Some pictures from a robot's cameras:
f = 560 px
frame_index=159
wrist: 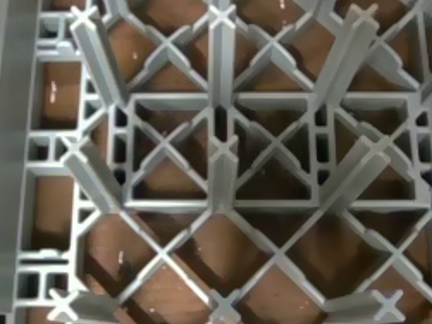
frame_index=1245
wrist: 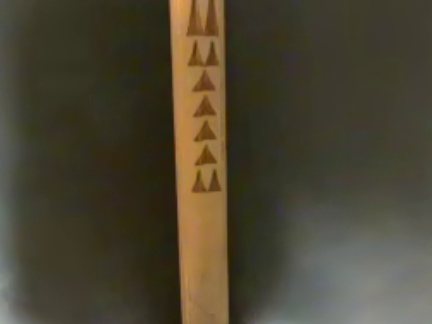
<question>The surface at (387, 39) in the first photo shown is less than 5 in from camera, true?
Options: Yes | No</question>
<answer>No</answer>
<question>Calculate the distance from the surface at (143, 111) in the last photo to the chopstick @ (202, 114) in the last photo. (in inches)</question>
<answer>0.4 in</answer>
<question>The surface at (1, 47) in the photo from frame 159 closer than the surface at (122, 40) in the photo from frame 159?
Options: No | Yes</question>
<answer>Yes</answer>
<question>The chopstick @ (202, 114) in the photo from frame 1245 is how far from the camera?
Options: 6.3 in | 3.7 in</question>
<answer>3.7 in</answer>
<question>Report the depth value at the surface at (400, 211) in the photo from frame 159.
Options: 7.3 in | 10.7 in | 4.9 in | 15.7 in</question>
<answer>10.7 in</answer>
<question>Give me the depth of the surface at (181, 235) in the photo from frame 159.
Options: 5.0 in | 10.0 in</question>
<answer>10.0 in</answer>
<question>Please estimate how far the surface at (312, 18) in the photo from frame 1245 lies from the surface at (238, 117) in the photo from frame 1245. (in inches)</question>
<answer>0.8 in</answer>
